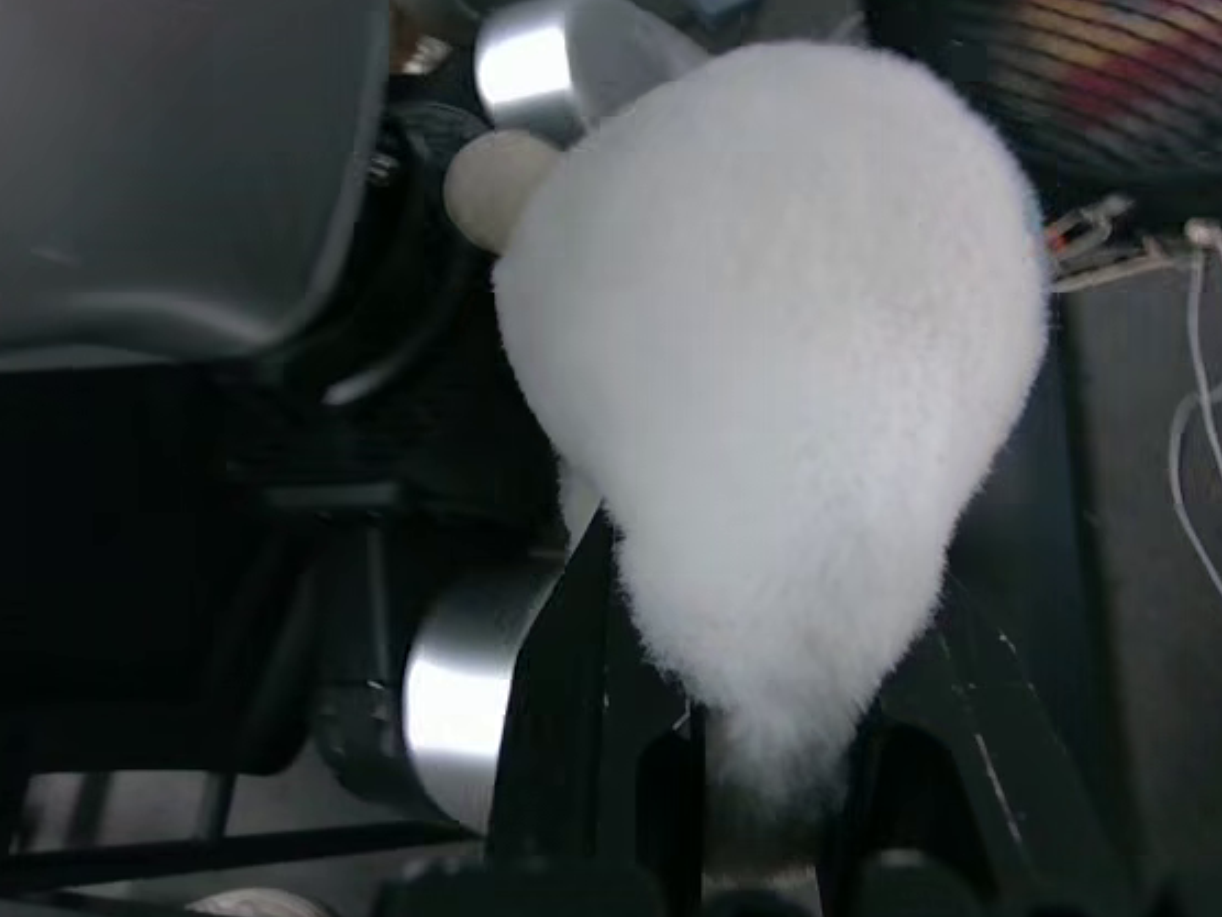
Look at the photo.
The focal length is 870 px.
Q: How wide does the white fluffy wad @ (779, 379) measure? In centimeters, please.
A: I'd estimate 3.9 centimeters.
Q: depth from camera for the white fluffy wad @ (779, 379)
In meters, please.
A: About 0.061 meters.
